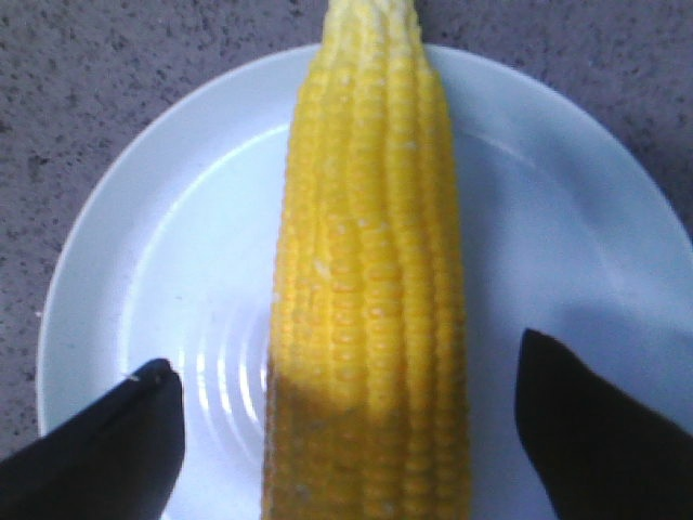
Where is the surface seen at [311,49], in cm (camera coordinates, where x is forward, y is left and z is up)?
(15.2, 0.9, 5.6)

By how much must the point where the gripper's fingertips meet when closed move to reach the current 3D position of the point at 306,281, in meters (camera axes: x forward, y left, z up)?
(0.001, 0.011, 0.025)

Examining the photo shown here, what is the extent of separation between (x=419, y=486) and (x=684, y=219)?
0.353ft

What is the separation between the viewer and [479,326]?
15.5 cm

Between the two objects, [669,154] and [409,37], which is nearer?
[409,37]

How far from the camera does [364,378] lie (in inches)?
4.30

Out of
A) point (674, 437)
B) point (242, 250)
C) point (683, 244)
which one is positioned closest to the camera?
point (674, 437)

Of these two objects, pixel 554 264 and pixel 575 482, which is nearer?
pixel 575 482

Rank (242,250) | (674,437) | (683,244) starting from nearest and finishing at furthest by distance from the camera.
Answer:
1. (674,437)
2. (683,244)
3. (242,250)

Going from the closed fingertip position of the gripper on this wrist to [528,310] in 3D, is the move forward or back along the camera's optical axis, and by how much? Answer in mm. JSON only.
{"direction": "forward", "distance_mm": 36}

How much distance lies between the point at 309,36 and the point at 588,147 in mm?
94

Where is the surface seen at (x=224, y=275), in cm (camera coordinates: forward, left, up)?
(16.8, 3.7, -0.9)

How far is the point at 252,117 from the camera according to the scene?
16.3cm

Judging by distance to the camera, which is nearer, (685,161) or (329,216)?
(329,216)

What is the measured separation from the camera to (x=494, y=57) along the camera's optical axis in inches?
6.36

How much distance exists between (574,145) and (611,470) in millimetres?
86

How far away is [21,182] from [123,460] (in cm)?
13.5

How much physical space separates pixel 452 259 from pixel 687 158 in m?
0.082

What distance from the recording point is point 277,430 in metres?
0.118

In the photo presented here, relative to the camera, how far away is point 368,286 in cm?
11.2

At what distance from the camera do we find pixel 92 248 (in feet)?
0.534

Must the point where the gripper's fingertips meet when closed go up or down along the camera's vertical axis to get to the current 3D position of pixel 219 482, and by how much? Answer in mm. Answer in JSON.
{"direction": "down", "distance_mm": 39}

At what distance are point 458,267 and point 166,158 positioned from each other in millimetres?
95

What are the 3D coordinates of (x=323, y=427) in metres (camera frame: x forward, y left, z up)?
(0.111, 0.004, -0.037)

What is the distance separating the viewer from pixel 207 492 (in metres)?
0.162

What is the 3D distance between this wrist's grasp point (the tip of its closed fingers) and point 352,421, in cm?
0.9

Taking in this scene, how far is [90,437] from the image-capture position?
8.3 centimetres
